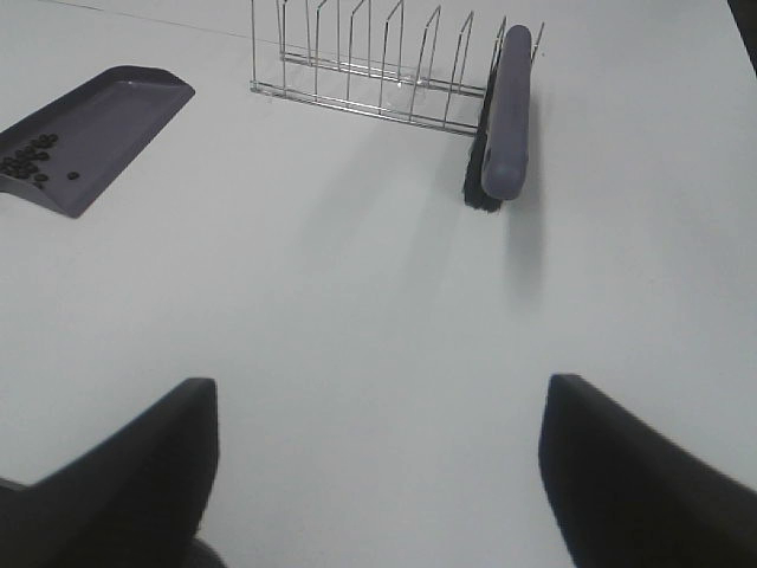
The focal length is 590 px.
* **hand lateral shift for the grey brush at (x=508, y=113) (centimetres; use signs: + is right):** 10.5
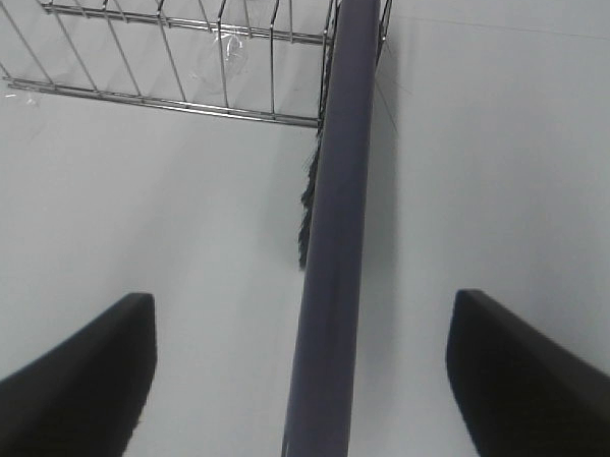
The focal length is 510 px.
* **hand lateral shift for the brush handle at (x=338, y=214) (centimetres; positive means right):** 2.3
